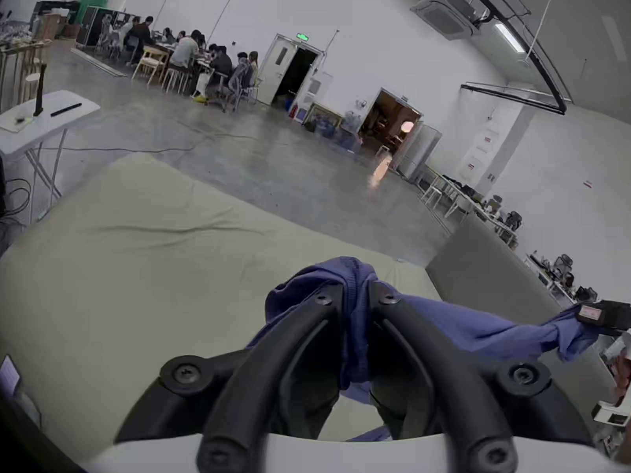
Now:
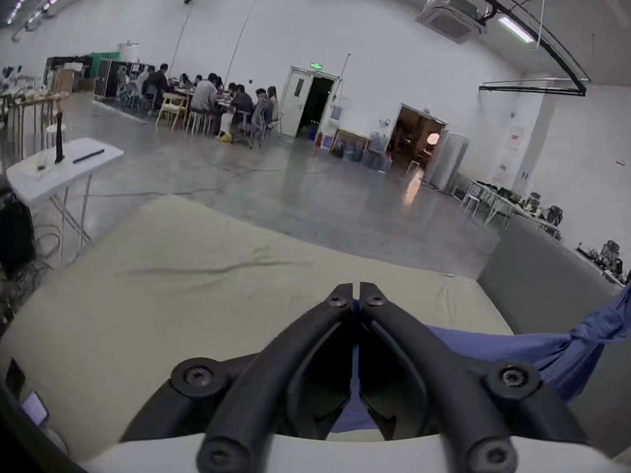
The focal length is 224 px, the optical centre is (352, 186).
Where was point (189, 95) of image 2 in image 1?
[170, 51]
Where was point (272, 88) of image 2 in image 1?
[254, 53]
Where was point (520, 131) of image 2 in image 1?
[494, 135]
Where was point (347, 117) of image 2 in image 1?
[325, 93]
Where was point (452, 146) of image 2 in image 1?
[424, 137]
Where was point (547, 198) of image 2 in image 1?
[508, 203]
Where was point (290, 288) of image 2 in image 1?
[247, 254]
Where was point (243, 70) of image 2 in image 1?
[228, 31]
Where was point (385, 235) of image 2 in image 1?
[345, 214]
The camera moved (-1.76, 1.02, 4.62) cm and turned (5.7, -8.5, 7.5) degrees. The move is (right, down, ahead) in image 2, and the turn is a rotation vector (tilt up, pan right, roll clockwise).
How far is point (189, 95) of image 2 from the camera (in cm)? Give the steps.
In image 1: (170, 51)
Lens distortion: too large to triangulate
Depth by eye ≈ 370.6 cm
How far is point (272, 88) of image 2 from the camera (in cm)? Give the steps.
In image 1: (254, 53)
Lens distortion: too large to triangulate
Depth by eye ≈ 491.1 cm
